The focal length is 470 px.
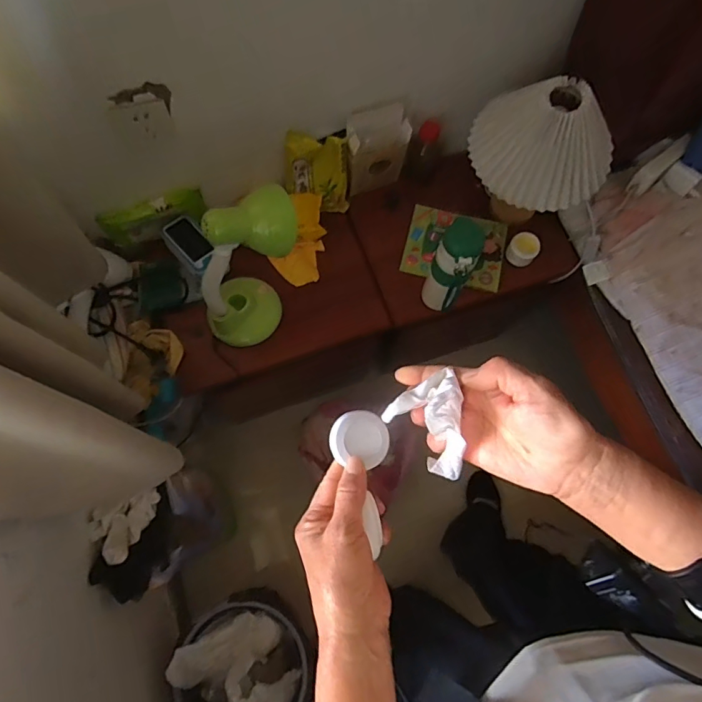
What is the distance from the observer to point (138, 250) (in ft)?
3.267

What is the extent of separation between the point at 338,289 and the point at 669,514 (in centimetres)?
77.6

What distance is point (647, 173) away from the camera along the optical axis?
1.033 m

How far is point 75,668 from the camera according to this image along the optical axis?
74.4 centimetres

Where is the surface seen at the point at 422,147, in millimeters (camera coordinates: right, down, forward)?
(152, -433, 999)

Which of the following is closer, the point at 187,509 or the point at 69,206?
the point at 69,206

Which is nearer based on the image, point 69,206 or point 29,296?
point 29,296

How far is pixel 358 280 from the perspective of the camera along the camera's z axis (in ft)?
3.320

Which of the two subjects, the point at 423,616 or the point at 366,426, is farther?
the point at 423,616

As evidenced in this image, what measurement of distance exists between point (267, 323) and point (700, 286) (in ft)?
2.988

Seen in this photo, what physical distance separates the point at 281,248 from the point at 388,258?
13.49 inches

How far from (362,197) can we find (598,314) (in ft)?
1.929

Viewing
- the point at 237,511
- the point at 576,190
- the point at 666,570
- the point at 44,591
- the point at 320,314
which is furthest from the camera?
the point at 237,511

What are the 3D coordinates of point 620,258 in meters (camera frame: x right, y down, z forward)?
(0.554, -0.189, 0.965)

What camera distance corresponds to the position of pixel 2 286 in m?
0.566

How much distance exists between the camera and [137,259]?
3.289 feet

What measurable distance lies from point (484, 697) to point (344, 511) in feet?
0.709

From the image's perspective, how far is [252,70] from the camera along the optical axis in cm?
84.3

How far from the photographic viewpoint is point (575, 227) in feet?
3.426

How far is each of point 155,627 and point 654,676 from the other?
1030 millimetres

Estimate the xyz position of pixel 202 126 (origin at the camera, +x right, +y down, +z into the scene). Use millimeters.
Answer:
(-272, -410, 857)

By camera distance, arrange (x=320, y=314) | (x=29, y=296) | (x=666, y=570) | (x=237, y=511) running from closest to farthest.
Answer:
(x=666, y=570)
(x=29, y=296)
(x=320, y=314)
(x=237, y=511)

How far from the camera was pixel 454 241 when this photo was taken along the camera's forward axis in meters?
0.785
